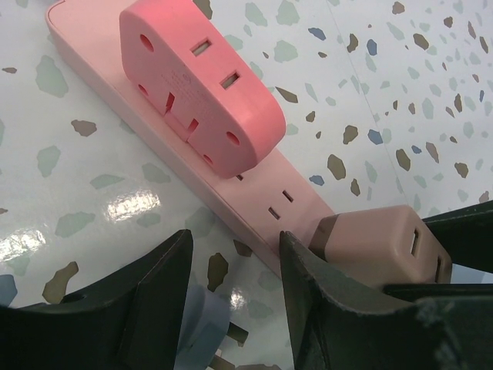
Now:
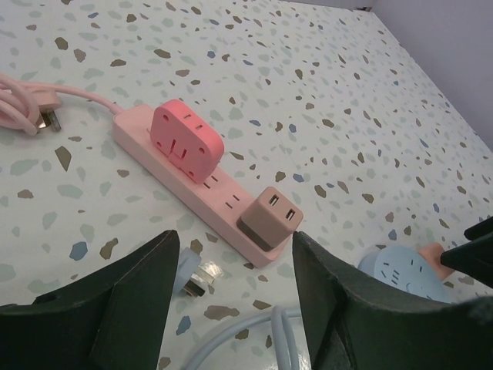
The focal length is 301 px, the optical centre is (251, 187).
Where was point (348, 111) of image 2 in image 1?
[449, 21]
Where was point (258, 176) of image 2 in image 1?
[318, 134]
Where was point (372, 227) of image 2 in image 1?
hidden
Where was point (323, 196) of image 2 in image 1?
[407, 167]
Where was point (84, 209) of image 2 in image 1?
[6, 206]
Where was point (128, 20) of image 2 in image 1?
out of view
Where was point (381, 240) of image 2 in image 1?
hidden
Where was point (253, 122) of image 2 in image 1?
[315, 33]
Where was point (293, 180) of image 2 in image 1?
[369, 141]
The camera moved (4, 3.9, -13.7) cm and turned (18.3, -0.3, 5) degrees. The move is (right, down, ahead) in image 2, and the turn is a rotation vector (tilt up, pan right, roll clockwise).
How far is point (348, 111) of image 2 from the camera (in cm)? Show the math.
In image 1: (449, 21)
Lens distortion: small
Corrected for the turn = (449, 21) rotated by (-18.3, 0.3, -5) degrees = (418, 116)
Parallax in x = 418 − 348 = 70 px
Pixels from centre = 418 − 251 = 167 px
Depth = (focal length × move right − pixels from centre × move ahead) ÷ parallax = (301 × 4 − 167 × (-13.7)) ÷ 70 = (1204 − (-2287.9)) ÷ 70 = 3491.9 ÷ 70 = 49.9 cm
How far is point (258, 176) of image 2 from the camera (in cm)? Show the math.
In image 1: (318, 134)
Lens distortion: small
Corrected for the turn = (318, 134) rotated by (-18.3, 0.3, -5) degrees = (319, 225)
Parallax in x = 319 − 258 = 61 px
Pixels from centre = 319 − 251 = 68 px
Depth = (focal length × move right − pixels from centre × move ahead) ÷ parallax = (301 × 4 − 68 × (-13.7)) ÷ 61 = (1204 − (-931.6)) ÷ 61 = 2135.6 ÷ 61 = 35.0 cm
